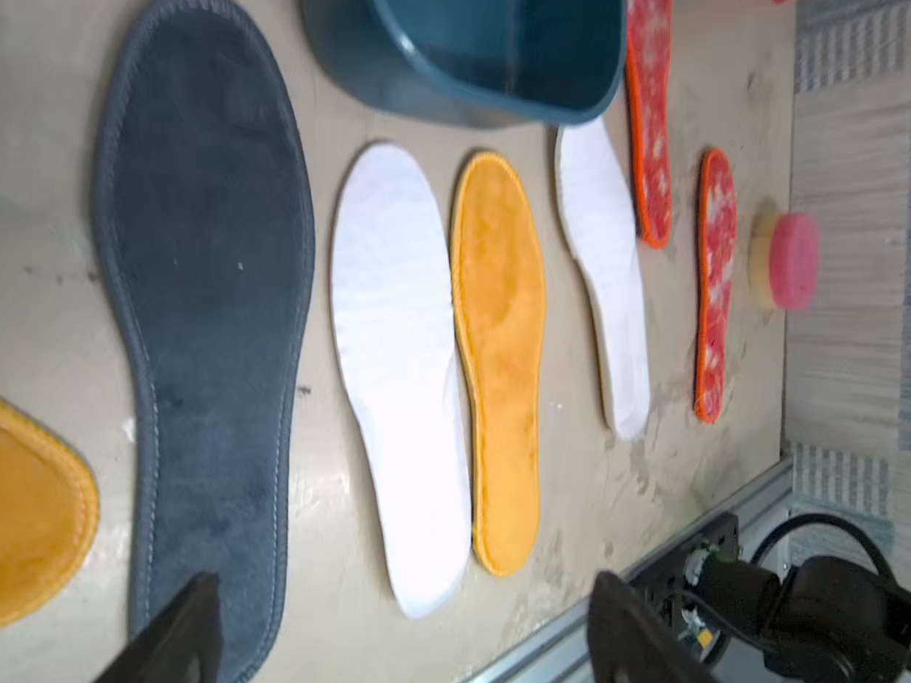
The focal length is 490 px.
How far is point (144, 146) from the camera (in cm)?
17.4
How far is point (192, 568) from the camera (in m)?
0.192
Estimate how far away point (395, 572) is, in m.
0.254
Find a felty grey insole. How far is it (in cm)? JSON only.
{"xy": [203, 209], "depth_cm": 18.6}
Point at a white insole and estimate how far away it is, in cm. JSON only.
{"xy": [394, 316], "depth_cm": 24.8}
